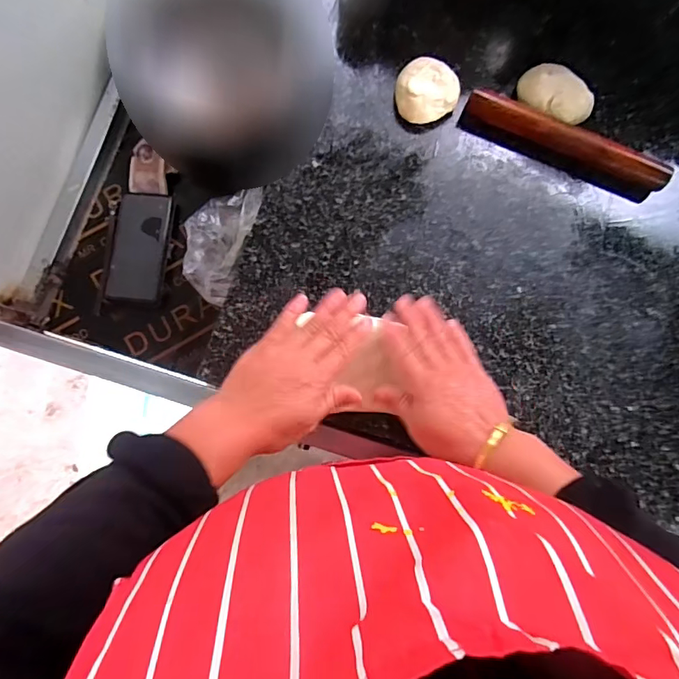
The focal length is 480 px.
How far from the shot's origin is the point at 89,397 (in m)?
1.273

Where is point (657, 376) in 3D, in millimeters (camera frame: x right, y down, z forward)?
(341, 39, 518)

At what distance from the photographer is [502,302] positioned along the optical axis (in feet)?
1.702

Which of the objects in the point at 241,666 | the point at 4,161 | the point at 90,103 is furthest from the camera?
the point at 90,103

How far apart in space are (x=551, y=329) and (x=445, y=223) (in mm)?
161

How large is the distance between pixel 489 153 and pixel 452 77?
0.090 metres

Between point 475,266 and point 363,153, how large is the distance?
0.572 feet

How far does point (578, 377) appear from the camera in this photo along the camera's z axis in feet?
1.687

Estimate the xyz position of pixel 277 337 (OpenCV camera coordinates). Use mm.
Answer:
(-56, -2, 438)

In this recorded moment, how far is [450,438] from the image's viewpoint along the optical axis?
1.271 feet

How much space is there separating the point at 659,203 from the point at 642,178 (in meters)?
0.035

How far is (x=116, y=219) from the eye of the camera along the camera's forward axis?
2.362ft

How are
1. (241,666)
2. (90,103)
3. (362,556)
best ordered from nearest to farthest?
(241,666) → (362,556) → (90,103)

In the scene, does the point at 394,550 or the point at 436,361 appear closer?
the point at 394,550

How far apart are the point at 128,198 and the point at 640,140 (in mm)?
674

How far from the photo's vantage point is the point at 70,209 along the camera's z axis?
69.3 cm

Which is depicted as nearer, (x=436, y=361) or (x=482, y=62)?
(x=436, y=361)

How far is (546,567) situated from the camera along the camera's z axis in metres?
0.170

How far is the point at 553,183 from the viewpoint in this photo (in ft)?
1.769

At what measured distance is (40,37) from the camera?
60.5 cm

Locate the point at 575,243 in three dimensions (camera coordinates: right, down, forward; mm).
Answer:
(260, -106, 534)

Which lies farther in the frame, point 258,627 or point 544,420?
point 544,420

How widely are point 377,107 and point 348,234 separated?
0.501 ft
